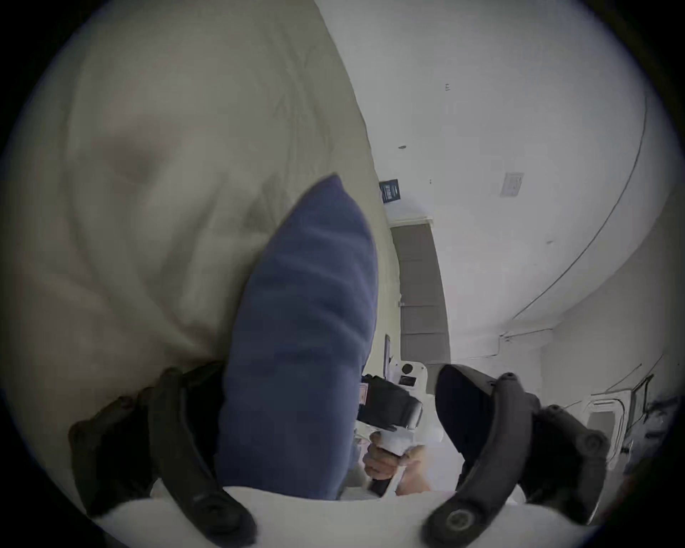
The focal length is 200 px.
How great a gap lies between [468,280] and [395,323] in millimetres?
1804

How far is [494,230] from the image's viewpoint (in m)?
1.423

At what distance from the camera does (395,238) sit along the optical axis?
53.22 inches

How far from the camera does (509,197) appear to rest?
3.582 ft

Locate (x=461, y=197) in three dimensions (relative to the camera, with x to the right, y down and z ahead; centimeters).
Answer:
(83.0, -54.5, 119.5)

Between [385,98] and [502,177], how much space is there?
931 mm

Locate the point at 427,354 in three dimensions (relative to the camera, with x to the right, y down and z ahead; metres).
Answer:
(0.444, 0.419, 0.948)

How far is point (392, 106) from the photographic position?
753 millimetres

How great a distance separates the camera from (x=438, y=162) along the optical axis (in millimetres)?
1007

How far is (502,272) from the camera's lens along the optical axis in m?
1.942

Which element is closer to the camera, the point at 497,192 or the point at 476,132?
the point at 476,132

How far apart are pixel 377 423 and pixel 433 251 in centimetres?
123.8

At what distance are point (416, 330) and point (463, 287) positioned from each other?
177.4cm

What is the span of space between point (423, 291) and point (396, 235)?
455mm

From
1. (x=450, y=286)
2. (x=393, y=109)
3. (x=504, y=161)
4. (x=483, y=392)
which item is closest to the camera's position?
(x=483, y=392)

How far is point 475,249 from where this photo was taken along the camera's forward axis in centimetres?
167.0

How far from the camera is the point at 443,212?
1345 millimetres

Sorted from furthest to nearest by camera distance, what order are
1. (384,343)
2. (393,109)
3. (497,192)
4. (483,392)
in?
(497,192) → (393,109) → (384,343) → (483,392)

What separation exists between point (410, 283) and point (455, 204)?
27.75 inches

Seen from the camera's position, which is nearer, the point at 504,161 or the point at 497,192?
the point at 504,161

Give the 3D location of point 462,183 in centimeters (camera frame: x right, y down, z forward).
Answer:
(78.9, -60.6, 109.8)

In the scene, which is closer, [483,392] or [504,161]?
[483,392]

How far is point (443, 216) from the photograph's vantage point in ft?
4.534
